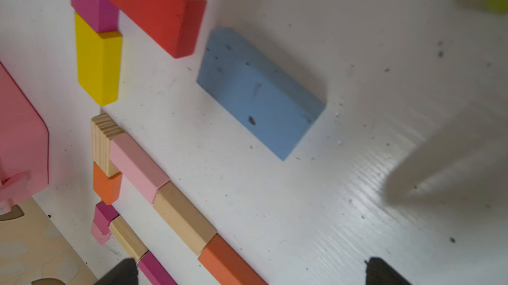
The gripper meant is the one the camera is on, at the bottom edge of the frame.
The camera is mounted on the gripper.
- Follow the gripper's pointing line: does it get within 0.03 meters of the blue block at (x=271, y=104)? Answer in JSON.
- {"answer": false}
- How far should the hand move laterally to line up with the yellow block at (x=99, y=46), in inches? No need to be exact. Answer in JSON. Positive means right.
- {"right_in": -4}
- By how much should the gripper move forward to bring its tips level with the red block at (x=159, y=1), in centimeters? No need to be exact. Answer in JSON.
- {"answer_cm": 7}
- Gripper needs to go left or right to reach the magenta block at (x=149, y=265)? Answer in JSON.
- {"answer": "left"}
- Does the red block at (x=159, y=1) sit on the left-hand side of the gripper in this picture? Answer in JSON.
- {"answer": true}
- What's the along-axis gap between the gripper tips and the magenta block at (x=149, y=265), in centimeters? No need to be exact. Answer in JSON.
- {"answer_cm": 14}
